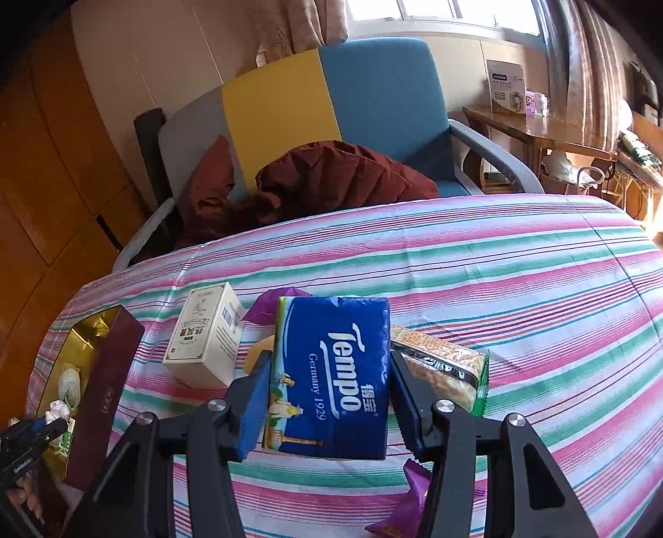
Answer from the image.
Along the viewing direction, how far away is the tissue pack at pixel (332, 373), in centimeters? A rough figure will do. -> 10 cm
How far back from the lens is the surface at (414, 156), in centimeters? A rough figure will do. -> 73 cm
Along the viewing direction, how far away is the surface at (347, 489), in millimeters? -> 135 mm
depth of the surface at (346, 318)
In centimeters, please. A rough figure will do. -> 11 cm
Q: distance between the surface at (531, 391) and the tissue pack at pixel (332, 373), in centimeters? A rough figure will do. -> 17 cm
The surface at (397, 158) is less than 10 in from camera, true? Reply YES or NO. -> NO
